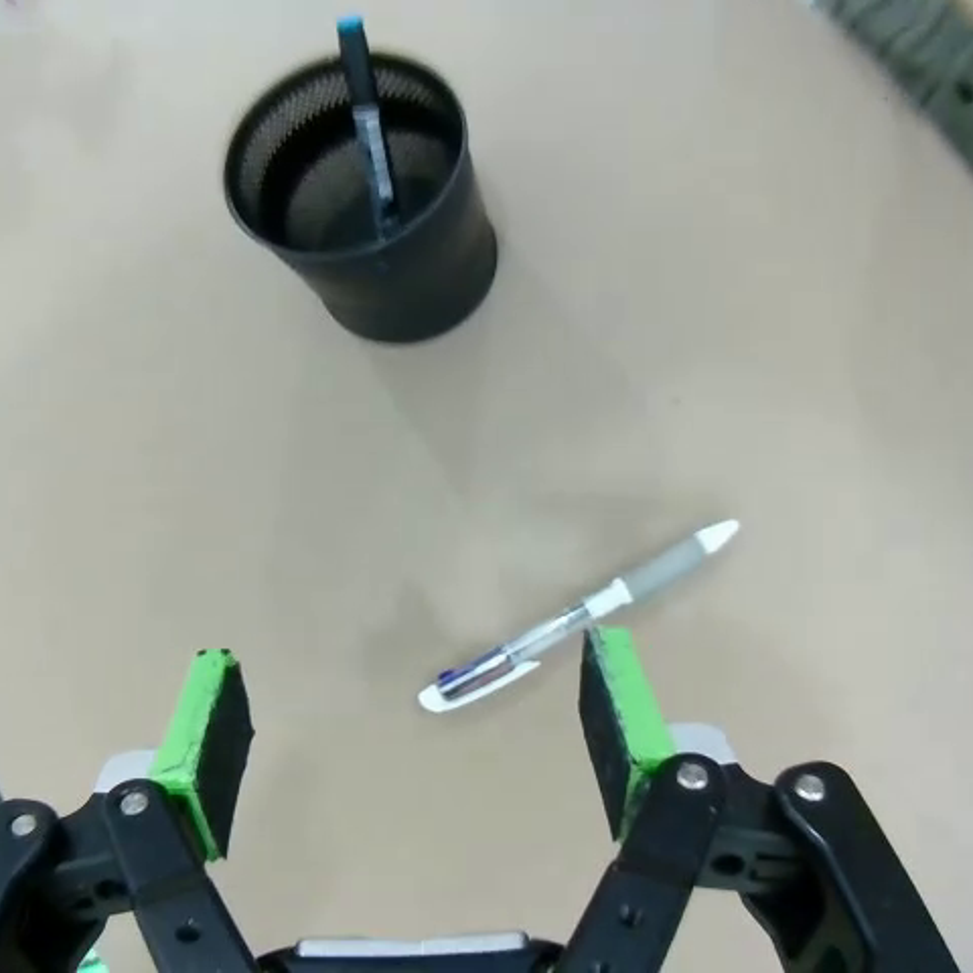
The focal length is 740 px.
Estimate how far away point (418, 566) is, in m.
0.298
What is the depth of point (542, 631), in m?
0.281
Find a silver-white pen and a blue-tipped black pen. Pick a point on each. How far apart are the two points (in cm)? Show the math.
Silver-white pen: at (511, 659), depth ~ 28.2 cm
Blue-tipped black pen: at (353, 51), depth ~ 20.5 cm
Difference in the image plane ~ 21.3 cm
Depth difference = 28.2 - 20.5 = 7.7 cm
Total distance = sqrt(difference in the image plane**2 + depth difference**2) = sqrt(21.3**2 + 7.7**2) = 22.6 cm
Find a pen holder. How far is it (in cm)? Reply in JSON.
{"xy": [408, 284], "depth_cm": 24.7}
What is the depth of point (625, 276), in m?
0.288
